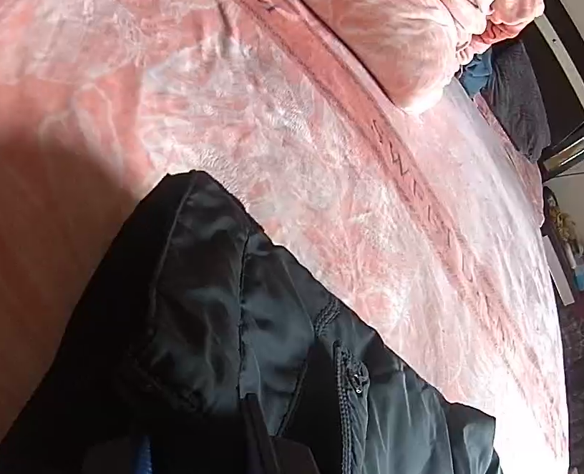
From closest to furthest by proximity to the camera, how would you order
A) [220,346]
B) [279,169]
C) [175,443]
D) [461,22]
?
[175,443]
[220,346]
[279,169]
[461,22]

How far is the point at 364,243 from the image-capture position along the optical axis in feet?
1.202

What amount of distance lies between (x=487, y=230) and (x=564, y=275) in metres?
1.415

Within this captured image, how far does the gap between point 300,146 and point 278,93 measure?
60 mm

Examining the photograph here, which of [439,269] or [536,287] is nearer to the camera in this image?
[439,269]

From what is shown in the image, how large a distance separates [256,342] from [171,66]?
0.714 feet

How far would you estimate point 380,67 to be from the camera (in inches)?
23.19

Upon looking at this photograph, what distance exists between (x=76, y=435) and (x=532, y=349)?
0.798 meters

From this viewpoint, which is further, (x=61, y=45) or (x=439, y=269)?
(x=439, y=269)

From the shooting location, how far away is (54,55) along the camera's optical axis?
21.6 centimetres

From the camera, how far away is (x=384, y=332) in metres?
0.337

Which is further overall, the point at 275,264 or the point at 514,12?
the point at 514,12

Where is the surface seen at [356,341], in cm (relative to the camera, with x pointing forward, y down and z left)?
(21.4, 5.1, -3.3)

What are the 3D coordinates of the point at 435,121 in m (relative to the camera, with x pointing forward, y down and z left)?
(0.783, -0.219, -0.277)

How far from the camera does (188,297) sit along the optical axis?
0.133m

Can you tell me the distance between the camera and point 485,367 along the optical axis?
484 mm

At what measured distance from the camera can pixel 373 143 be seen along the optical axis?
47.6 centimetres

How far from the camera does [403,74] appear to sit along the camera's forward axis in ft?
1.923

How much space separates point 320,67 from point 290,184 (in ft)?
0.732

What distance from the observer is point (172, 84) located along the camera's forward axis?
278mm

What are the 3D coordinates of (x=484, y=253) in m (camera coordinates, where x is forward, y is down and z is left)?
(0.664, 0.018, -0.313)

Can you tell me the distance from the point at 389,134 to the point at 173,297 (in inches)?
18.51

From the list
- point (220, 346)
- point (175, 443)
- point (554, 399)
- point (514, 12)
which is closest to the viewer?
point (175, 443)
